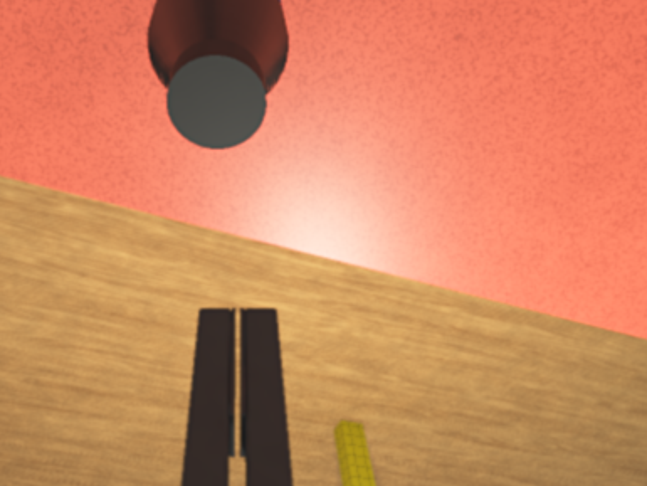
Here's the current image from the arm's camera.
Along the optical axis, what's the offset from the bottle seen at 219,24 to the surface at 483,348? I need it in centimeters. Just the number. 150.1
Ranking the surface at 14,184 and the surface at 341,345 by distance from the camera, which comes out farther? surface at 341,345
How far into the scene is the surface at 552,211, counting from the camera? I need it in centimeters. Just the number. 41.3
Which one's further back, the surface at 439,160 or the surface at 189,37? surface at 439,160
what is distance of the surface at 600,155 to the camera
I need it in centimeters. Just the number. 38.8
